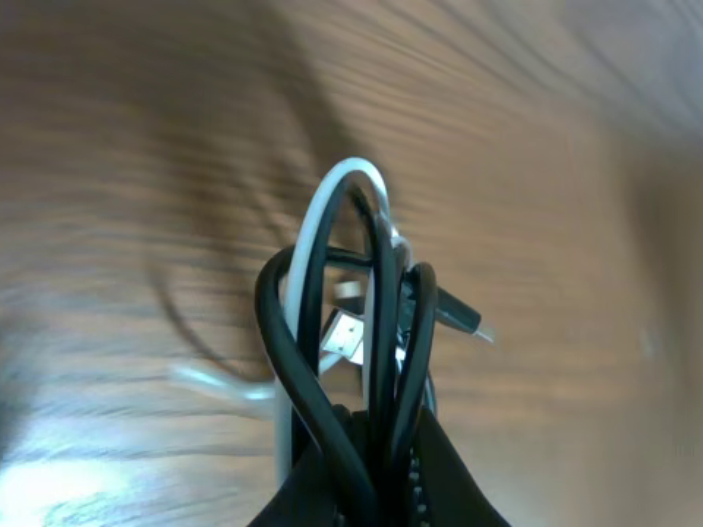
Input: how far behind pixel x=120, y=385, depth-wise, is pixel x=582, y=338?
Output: Approx. 15.7 centimeters
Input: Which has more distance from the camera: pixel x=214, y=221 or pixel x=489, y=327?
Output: Pixel x=489, y=327
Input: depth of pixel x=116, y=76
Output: Approx. 14.8 centimeters
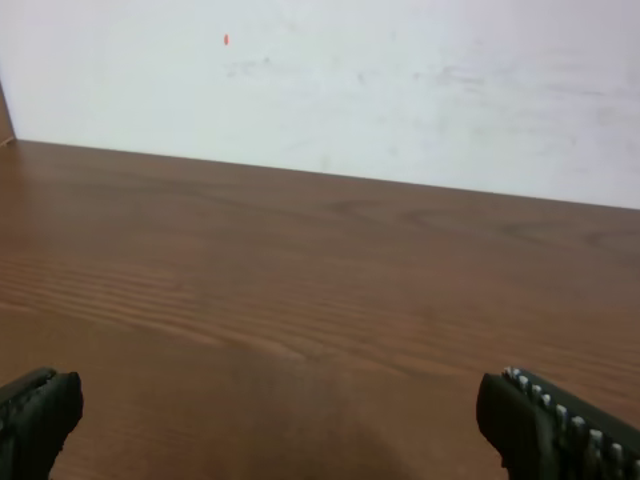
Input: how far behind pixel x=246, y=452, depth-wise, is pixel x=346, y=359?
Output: Approx. 7.2 centimeters
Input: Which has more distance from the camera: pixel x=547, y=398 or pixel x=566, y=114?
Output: Pixel x=566, y=114
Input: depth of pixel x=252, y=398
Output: Approx. 28.6 centimeters
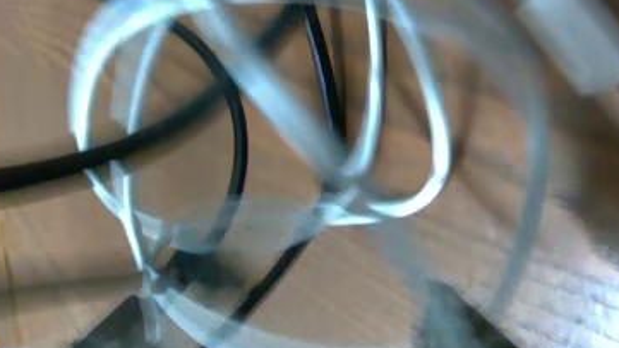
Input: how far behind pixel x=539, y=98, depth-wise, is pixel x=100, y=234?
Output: Approx. 25.9 centimeters
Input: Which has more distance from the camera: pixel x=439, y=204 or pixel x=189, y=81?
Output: Pixel x=189, y=81
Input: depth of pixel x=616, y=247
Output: Approx. 10.4 centimeters
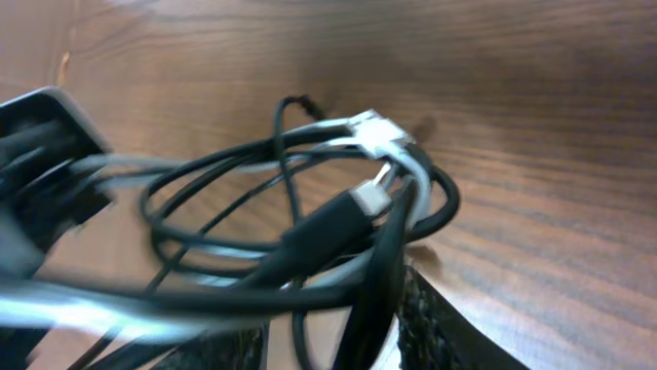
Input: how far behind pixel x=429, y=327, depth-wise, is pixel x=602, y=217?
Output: Approx. 9.3 centimeters
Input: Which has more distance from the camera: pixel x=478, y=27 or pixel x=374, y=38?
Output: Pixel x=374, y=38
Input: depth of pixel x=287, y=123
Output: Approx. 28.4 centimeters
